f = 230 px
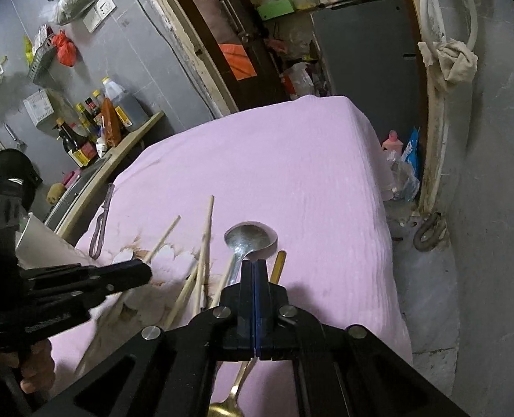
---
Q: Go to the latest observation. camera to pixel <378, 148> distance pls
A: ~37.0 cm.
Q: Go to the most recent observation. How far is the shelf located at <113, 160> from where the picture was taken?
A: ~58.5 cm.
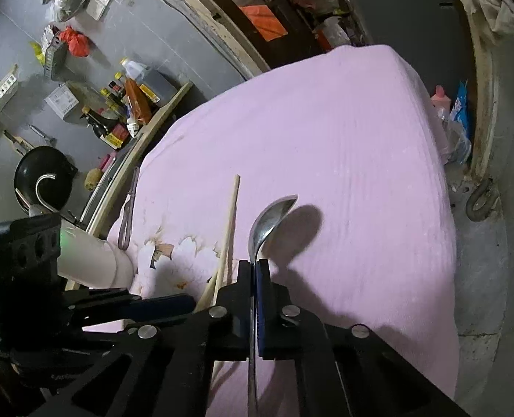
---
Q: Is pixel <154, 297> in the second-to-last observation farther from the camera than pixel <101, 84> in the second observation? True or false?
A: False.
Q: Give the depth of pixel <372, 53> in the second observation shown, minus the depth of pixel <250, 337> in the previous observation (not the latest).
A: 12.2 cm.
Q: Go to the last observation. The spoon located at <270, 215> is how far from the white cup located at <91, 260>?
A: ~22.7 cm.
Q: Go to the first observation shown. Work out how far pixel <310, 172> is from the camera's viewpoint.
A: ~22.0 cm.
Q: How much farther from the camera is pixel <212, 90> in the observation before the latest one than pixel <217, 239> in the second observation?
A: 47.6 cm.
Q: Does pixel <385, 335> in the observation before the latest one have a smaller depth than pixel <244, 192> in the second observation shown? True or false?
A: True.
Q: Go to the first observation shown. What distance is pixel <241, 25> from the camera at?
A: ~104.2 cm.
